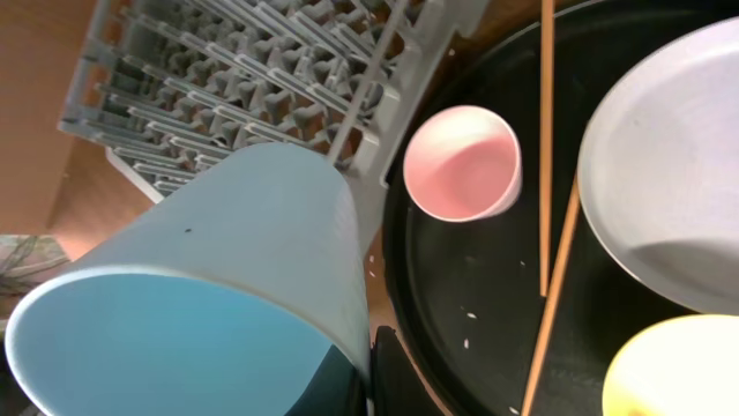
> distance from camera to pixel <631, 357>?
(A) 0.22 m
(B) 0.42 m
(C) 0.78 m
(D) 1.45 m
A
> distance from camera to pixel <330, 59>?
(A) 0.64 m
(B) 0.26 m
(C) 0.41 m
C
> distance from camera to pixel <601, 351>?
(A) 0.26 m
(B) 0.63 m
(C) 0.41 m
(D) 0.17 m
A
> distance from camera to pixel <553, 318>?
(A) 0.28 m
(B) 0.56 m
A
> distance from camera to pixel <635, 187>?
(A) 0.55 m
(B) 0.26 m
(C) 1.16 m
B
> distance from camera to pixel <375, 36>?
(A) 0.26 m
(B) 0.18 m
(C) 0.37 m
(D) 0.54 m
C
